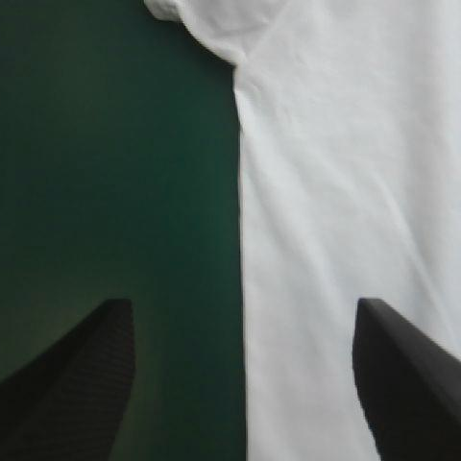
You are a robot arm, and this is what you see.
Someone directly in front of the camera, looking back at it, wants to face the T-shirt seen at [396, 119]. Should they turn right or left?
left

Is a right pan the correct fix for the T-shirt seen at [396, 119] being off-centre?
yes

